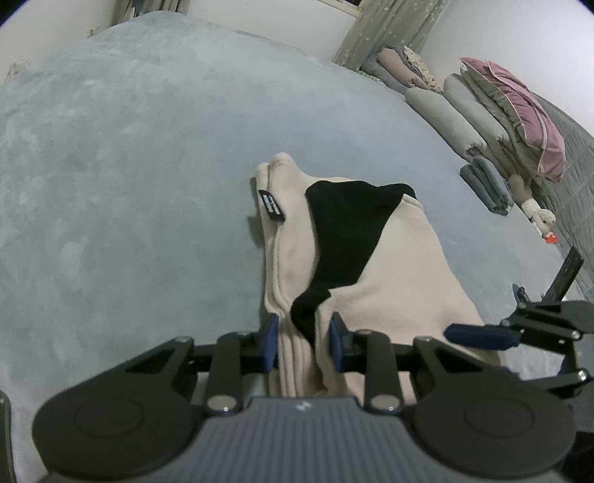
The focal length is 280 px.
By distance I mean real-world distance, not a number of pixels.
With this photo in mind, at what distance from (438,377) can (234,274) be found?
5.81 inches

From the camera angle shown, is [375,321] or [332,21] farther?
[332,21]

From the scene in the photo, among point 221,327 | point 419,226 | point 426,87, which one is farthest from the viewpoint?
point 426,87

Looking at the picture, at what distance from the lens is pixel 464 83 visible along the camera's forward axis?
105.9 cm

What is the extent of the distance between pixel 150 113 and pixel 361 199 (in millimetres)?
269

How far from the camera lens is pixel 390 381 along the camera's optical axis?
6.9 cm

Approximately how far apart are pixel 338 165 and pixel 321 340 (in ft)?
0.89

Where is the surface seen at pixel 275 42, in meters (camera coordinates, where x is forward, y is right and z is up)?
(1.023, -0.138, 1.021)

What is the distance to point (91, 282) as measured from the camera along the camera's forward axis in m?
0.13

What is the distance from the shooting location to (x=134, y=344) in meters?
0.12

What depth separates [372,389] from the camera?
0.07m

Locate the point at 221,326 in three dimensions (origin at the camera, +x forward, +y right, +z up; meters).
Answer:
(0.157, -0.050, -0.042)

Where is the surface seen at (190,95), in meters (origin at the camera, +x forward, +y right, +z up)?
(0.330, -0.167, 0.236)

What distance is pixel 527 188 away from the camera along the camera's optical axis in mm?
948

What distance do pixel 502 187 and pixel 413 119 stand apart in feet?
1.56

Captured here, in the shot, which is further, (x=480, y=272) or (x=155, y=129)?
(x=480, y=272)

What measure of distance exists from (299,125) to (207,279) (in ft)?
1.05

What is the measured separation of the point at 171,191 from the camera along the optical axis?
0.20 m

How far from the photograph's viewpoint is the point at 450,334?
195 mm

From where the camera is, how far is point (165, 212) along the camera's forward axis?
7.42 inches

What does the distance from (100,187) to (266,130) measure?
23.0cm

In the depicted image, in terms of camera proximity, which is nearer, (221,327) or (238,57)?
(221,327)

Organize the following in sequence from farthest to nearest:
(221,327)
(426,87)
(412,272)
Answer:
(426,87)
(412,272)
(221,327)
